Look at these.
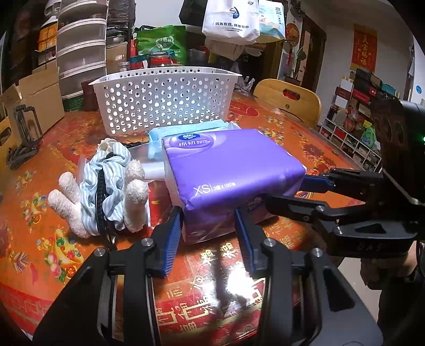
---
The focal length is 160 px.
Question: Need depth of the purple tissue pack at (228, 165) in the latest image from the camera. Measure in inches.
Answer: Maybe 5.1 inches.

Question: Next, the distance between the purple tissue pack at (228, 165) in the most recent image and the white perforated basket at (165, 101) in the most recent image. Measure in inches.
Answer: About 8.2 inches apart.

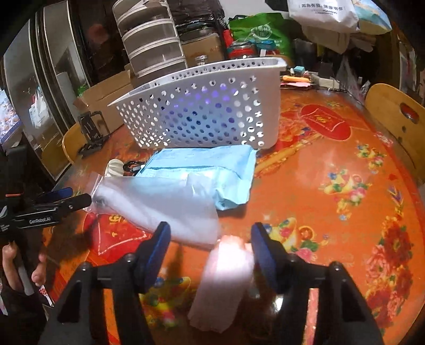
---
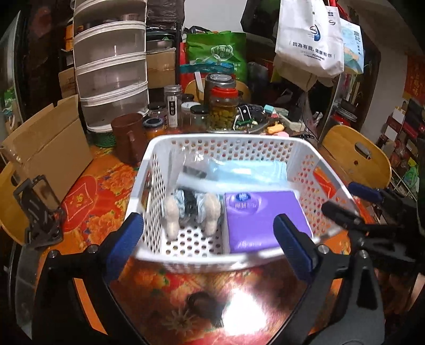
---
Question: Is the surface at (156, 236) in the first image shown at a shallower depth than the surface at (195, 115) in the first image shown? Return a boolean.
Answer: true

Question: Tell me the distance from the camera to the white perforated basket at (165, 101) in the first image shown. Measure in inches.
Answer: Depth: 10.7 inches.

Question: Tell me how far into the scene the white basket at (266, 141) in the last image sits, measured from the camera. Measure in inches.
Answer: 11.5 inches, roughly.

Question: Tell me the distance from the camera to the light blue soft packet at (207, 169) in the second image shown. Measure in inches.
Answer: 6.6 inches, roughly.

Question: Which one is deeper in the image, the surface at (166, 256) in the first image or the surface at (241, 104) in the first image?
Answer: The surface at (241, 104) in the first image lies farther out.

